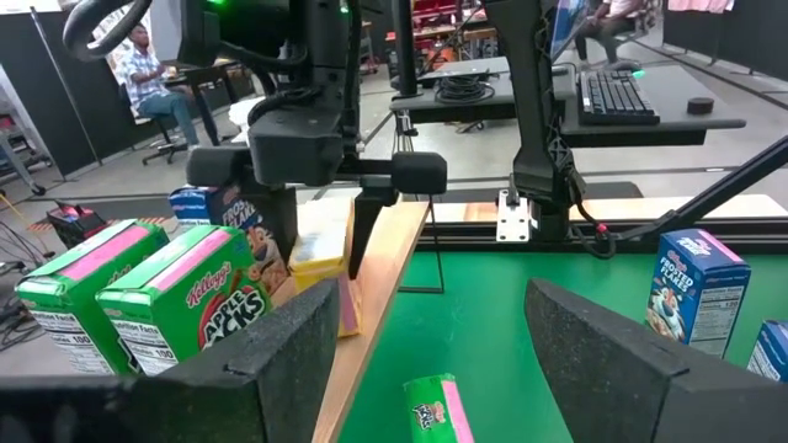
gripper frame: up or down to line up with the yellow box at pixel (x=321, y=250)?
Down.
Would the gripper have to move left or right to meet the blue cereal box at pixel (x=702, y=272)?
Right.
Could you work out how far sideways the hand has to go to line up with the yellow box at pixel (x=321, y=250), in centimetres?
Left 6.8 centimetres.
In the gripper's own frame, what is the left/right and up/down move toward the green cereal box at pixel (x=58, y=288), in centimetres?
Left 19.6 centimetres, down 5.1 centimetres.
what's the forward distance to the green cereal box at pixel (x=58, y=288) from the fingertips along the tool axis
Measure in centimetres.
9.4 centimetres.
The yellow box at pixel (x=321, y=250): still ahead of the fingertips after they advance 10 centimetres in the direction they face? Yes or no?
Yes.
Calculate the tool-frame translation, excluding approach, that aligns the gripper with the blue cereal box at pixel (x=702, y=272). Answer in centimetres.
Right 26.9 centimetres, down 10.9 centimetres.
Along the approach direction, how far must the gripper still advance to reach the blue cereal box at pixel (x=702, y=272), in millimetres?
230 millimetres.
